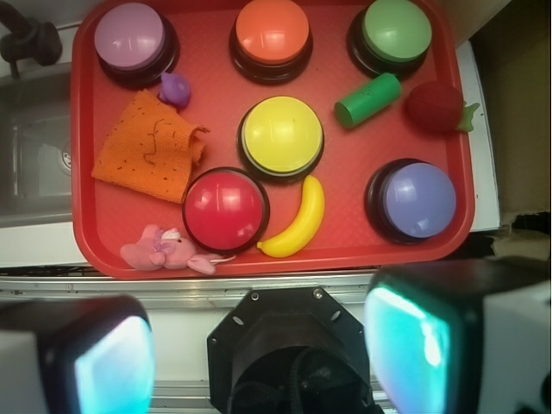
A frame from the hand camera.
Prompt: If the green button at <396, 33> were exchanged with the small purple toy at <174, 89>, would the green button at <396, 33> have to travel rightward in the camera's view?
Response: no

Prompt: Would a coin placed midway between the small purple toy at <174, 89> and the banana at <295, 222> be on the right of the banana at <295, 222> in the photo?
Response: no

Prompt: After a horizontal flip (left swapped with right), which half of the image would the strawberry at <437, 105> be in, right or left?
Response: left

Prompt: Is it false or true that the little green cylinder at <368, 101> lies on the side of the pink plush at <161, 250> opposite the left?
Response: true

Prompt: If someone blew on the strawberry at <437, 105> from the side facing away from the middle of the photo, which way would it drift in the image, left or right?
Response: left

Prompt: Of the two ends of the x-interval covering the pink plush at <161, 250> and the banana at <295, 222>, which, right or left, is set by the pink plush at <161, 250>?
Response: left

